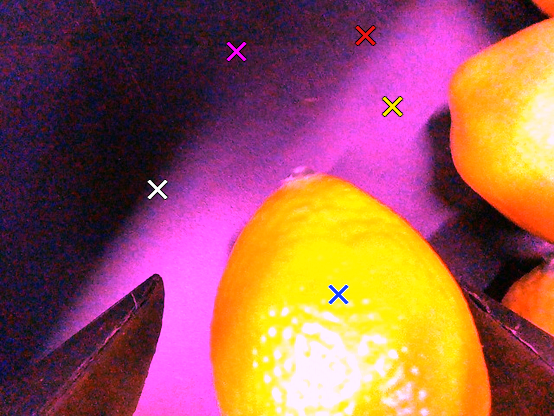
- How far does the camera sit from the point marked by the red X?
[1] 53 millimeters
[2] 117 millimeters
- 2
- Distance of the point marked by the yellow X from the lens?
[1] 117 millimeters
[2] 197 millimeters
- 1
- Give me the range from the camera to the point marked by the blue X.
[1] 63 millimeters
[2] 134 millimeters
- 1
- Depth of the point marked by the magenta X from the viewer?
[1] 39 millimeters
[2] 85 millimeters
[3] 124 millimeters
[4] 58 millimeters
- 3
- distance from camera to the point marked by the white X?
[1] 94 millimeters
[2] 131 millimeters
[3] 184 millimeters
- 2
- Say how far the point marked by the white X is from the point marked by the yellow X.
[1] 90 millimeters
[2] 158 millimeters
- 1
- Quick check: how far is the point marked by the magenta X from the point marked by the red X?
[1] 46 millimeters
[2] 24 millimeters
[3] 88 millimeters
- 1
